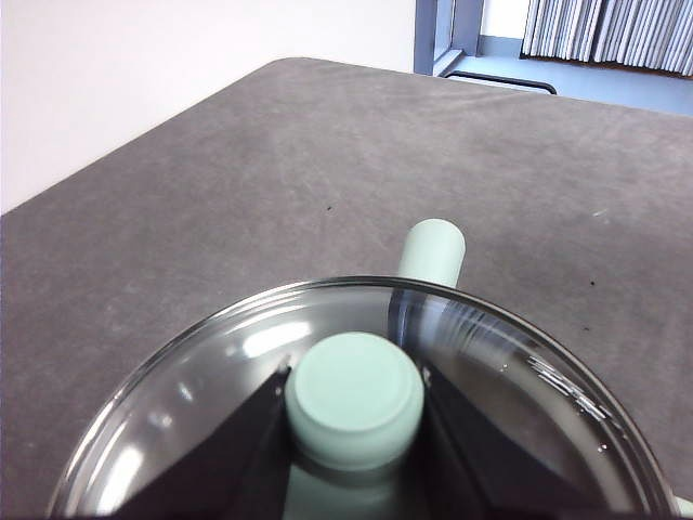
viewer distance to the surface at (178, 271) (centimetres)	41.5
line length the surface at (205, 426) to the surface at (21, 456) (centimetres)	21.0
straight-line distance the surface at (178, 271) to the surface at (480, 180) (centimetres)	31.2
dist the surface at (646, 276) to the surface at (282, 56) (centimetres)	66.4
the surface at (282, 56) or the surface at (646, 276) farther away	surface at (282, 56)
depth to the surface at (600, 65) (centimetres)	280.3
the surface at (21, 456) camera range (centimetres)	29.1
